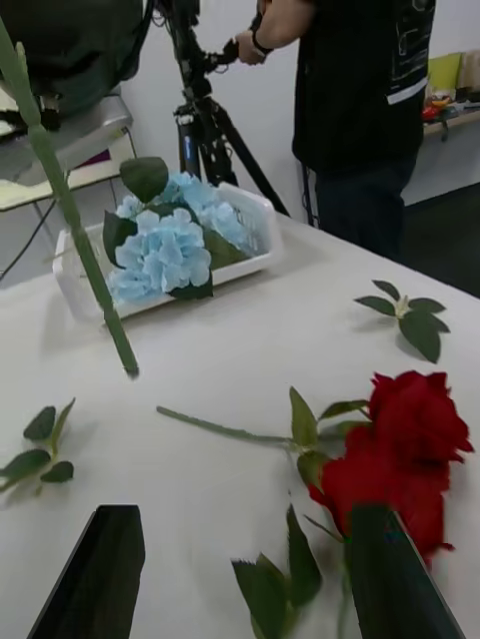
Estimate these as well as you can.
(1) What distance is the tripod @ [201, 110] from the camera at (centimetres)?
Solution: Approx. 100 centimetres.
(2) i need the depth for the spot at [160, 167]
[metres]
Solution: Approx. 0.72 metres.
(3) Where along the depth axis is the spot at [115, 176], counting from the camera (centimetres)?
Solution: Approx. 202 centimetres.
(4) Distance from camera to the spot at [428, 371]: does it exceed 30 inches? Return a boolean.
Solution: False
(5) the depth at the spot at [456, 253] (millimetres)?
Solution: Approx. 2138 millimetres.
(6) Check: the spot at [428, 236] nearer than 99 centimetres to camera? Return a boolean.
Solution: False
